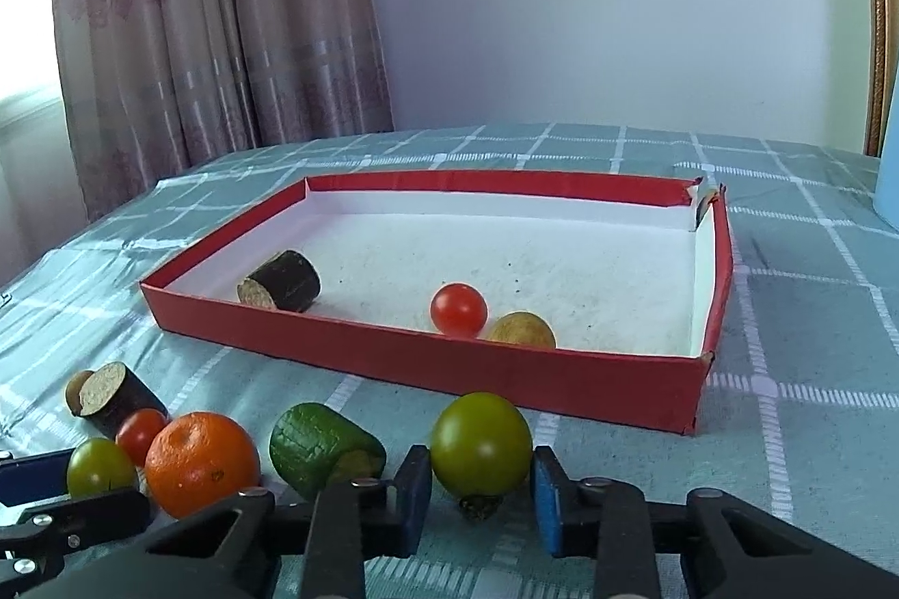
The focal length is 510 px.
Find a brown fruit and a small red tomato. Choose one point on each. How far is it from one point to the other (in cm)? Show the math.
Brown fruit: pixel (525, 329), depth: about 20.3 cm
Small red tomato: pixel (460, 314), depth: about 23.0 cm
Offset in the image plane: about 2.8 cm
Depth offset = 23.0 - 20.3 = 2.7 cm
Straight-line distance = sqrt(offset in the image plane^2 + depth offset^2) = sqrt(2.8^2 + 2.7^2) = 3.9 cm
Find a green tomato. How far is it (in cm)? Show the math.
Pixel: (479, 449)
Opposite edges: (478, 392), (483, 495)
Size in pixels = sqrt((483 - 478)^2 + (495 - 392)^2) = 103 px
Real size: about 2.7 cm
Depth = focal length * real size / size in pixels = 510 * 2.7 / 103 = 13.4 cm
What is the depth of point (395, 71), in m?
1.280
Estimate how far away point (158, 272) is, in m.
0.280
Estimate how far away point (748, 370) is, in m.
0.203
